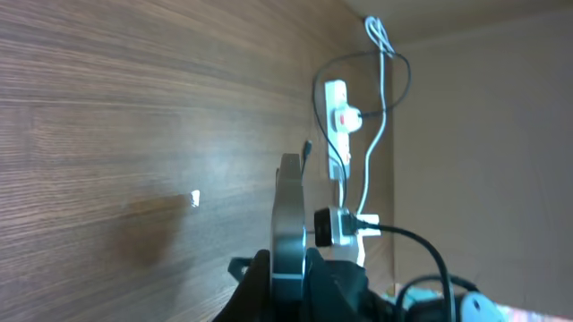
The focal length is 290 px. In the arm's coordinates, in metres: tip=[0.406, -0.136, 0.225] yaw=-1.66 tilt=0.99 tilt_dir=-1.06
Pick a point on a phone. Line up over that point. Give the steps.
Phone: pixel (288, 210)
Going straight down, the gripper lands at: (63, 205)
Error right in the picture ≈ -0.014 m (measured parallel to the ground, though from here the point appears right of the landing spot)
Error up in the picture ≈ 0.020 m
Picture right, in the arm's axes = (cos(yaw), sin(yaw)) = (cos(-1.66), sin(-1.66)) = (-0.089, -0.996)
Picture up, in the arm's axes = (-sin(yaw), cos(yaw)) = (0.996, -0.089)
Move = error right × picture right + error up × picture up = -0.014 × (-0.089, -0.996) + 0.020 × (0.996, -0.089) = (0.021, 0.012) m
New position = tip + move = (0.406, -0.136) + (0.021, 0.012) = (0.427, -0.124) m
Distance to move = √(0.021² + 0.012²) = 0.024 m
Lined up already (within 0.02 m)? 0.024 ≥ 0.02, so no
